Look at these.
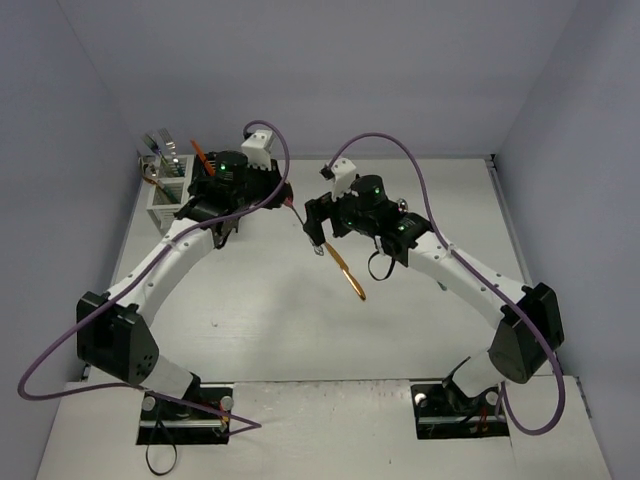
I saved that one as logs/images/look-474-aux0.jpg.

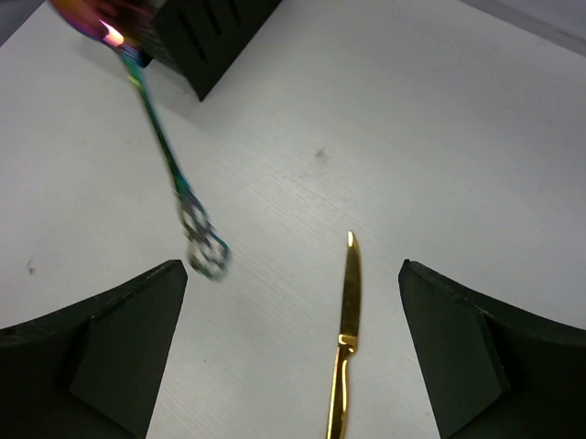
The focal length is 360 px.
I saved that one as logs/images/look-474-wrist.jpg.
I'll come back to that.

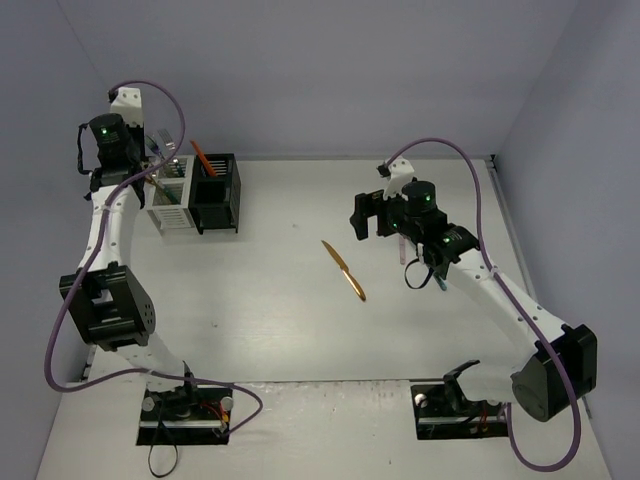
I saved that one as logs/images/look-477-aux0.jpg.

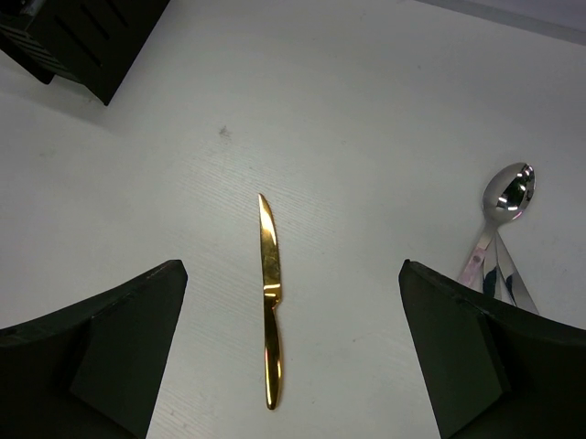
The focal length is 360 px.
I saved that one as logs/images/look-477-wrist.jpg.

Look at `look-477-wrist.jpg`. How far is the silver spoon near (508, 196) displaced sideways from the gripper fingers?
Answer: 8 inches right
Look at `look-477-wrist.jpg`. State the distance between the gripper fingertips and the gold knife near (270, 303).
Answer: 9 inches
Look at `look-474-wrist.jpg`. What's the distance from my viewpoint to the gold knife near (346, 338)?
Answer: 14 inches
